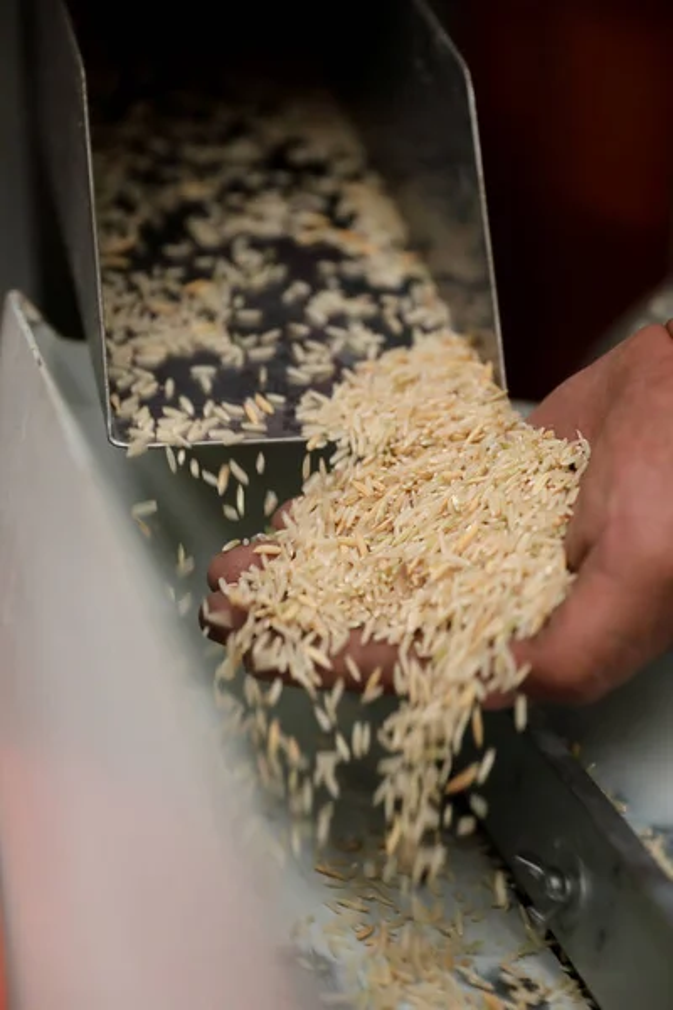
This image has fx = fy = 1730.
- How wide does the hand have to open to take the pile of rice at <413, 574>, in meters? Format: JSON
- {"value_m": 0.091}
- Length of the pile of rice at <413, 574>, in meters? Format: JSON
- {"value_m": 0.160}
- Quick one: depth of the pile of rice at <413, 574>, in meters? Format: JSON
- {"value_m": 0.505}
